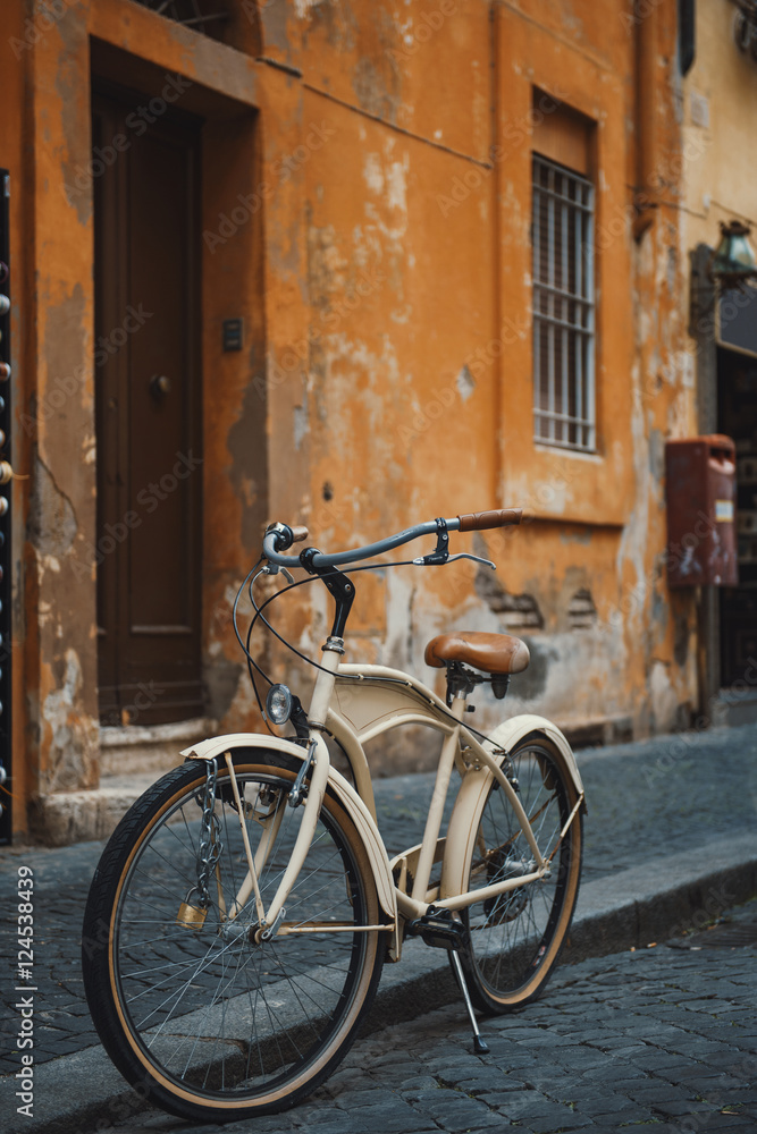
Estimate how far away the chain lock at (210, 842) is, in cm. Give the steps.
Edges: (216, 760), (202, 907)
True size ≈ 29.7 cm
Size in the image = √((216 - 202)² + (907 - 760)²) = 148 px
Focal length ≈ 1270 px
Distance = focal length × true size / size in the image = 1270 × 29.7 / 148 = 254.9 cm
